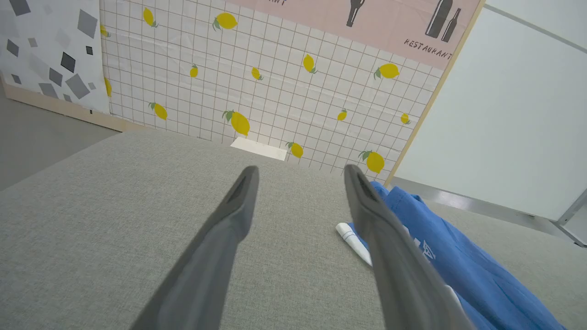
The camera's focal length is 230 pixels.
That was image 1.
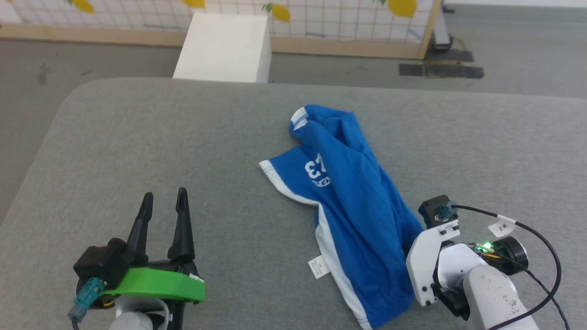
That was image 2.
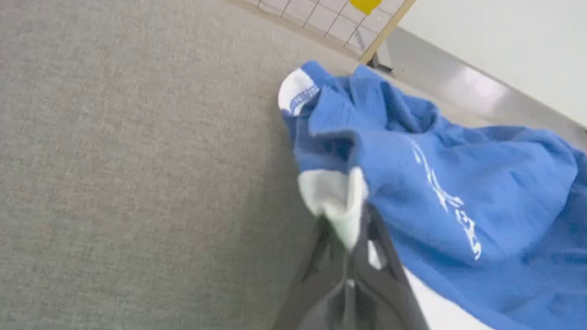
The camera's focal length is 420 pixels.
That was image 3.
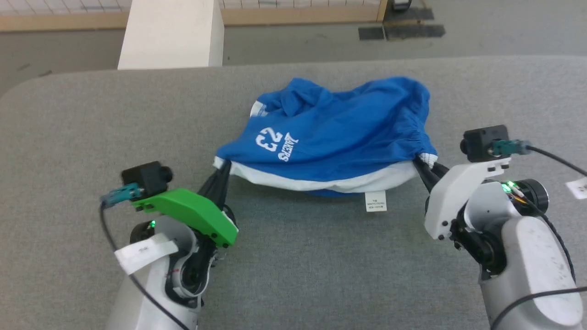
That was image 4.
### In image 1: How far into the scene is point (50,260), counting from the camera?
0.180 metres

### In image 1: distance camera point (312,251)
0.253 metres

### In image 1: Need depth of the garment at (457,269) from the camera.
0.239 metres

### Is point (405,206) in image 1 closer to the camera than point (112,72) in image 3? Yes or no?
No

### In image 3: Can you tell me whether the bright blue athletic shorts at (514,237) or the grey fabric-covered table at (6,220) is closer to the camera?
The grey fabric-covered table

